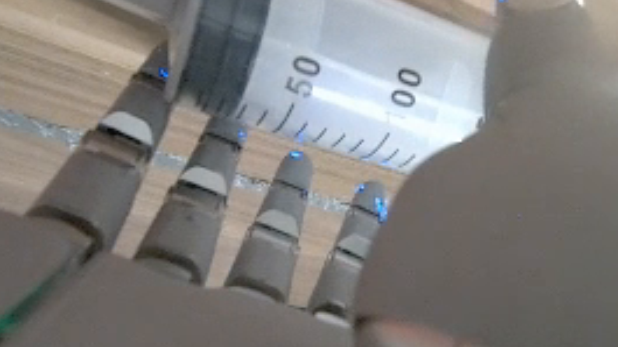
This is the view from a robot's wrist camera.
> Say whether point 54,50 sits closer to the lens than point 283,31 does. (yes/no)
no
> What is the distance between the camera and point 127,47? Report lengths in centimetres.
It's roughly 20.4 cm from the lens.
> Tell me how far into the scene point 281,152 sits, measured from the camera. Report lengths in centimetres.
Depth: 26.6 cm.
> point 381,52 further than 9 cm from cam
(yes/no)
yes
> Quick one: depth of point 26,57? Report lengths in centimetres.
It's 21.3 cm away.
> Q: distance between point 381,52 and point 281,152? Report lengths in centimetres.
13.5 cm or so.
